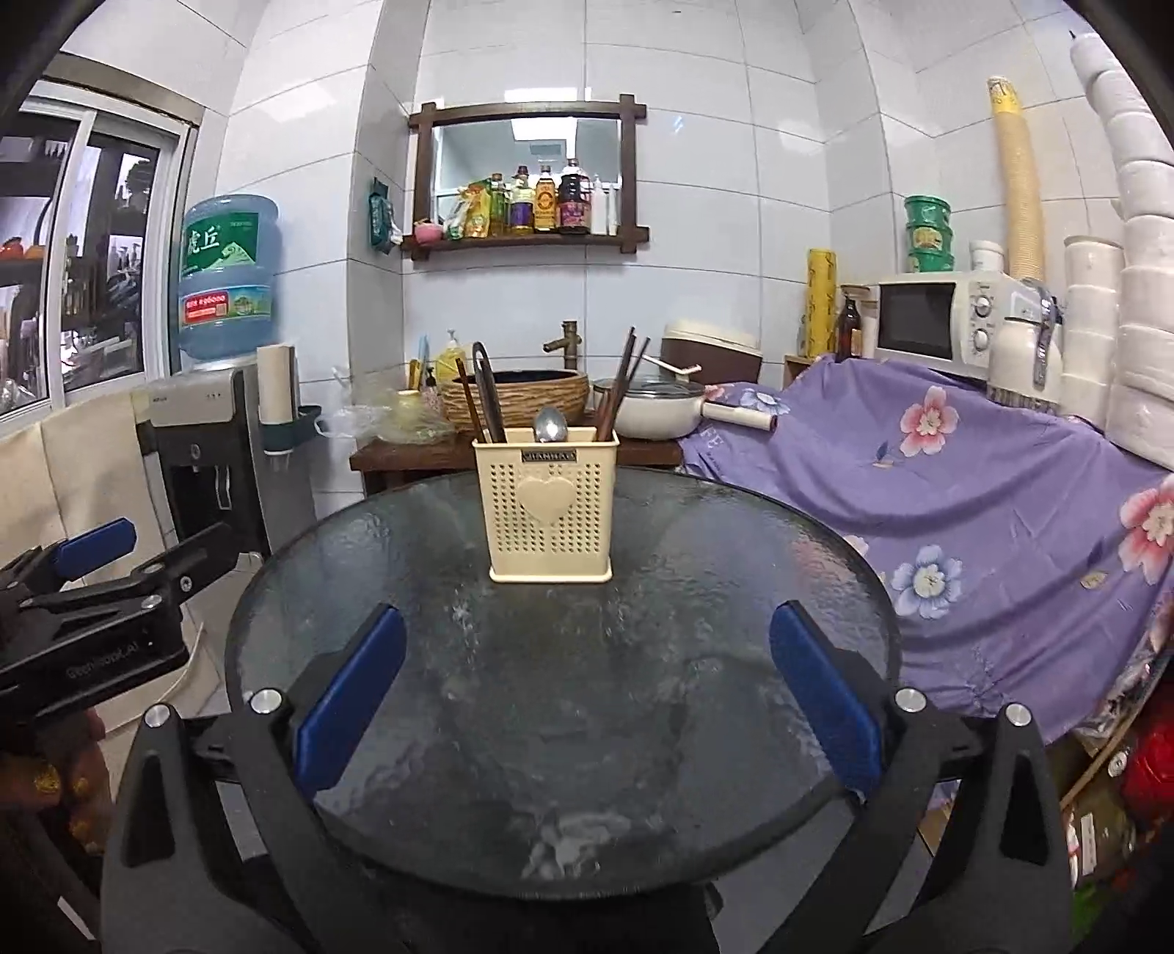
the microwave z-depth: 795 mm.
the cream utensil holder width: 134 mm.
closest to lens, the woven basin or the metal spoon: The metal spoon.
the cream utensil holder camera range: 454 mm.
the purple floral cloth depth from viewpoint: 683 mm.
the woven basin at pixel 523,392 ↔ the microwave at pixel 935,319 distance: 1024 mm.
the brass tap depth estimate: 1312 mm.
